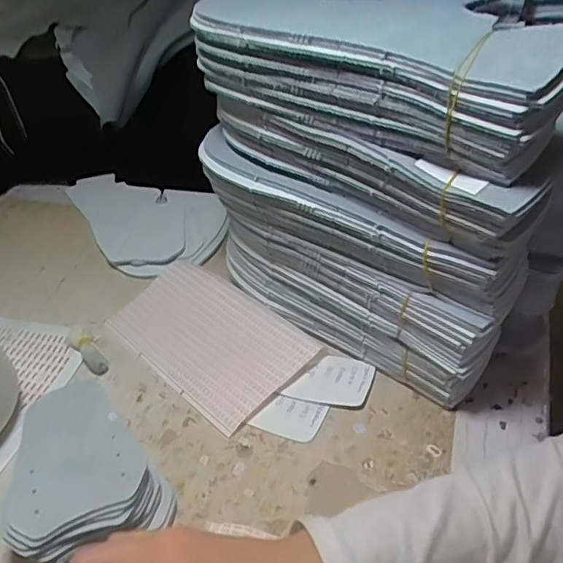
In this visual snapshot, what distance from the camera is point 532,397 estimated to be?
1.429ft

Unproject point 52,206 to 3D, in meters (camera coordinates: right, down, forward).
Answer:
(-0.313, -0.102, 0.762)

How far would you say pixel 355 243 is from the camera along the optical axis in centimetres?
39.7

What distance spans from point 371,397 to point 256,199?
182 millimetres

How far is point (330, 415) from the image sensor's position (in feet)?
1.451

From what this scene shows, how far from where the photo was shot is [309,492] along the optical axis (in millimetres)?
396

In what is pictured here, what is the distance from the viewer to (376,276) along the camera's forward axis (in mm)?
409

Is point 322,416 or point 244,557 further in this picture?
point 322,416

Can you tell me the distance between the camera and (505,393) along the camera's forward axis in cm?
44.0

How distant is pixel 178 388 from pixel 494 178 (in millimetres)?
314

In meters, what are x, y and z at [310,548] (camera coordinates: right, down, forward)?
(0.014, 0.133, 0.277)

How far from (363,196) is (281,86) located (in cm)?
8.9

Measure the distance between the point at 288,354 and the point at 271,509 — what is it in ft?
0.440

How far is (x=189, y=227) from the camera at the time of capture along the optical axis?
653mm

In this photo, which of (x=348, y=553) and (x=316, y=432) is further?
(x=316, y=432)

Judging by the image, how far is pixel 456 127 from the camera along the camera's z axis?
0.937ft

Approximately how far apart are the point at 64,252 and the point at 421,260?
1.518 ft

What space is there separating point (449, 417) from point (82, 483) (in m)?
0.269

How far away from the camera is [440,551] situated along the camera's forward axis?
11.20 inches

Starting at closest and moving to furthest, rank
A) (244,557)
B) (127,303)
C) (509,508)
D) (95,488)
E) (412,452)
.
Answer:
(244,557) → (509,508) → (95,488) → (412,452) → (127,303)

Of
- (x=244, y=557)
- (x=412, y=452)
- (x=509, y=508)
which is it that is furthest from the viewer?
(x=412, y=452)

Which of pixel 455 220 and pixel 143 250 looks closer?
pixel 455 220

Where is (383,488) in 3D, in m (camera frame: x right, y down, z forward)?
(0.072, 0.145, 0.391)
